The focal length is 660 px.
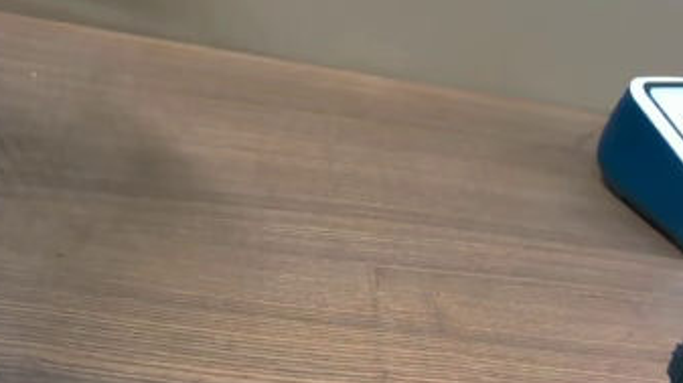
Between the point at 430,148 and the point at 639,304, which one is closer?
the point at 639,304

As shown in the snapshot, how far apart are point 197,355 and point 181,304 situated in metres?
0.034

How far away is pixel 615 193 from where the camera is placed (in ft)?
1.736

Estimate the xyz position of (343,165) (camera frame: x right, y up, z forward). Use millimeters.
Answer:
(1, 20, 483)

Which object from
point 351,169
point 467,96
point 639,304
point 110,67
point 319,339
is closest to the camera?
point 319,339

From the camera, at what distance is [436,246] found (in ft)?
1.393

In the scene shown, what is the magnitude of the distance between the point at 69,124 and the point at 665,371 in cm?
40.3

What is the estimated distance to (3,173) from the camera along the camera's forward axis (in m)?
0.392

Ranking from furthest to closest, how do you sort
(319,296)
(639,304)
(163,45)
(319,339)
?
(163,45) > (639,304) > (319,296) > (319,339)

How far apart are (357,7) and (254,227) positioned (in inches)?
11.12

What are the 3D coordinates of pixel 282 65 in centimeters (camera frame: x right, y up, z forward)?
(-5.5, 11.7, 60.3)

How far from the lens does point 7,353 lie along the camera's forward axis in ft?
0.958

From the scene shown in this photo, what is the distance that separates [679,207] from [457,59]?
0.250 m

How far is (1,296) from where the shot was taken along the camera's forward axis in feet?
1.037

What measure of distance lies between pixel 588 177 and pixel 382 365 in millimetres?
296

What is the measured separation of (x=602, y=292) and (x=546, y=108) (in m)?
0.273

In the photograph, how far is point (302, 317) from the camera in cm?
35.0

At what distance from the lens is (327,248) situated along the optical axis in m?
0.400

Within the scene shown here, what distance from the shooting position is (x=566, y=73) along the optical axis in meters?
0.645

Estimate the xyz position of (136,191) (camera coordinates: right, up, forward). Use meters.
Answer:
(-0.126, 0.001, 0.405)

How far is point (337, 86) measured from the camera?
1.935 feet

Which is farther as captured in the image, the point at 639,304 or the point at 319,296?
the point at 639,304

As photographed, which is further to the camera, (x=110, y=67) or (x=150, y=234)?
(x=110, y=67)
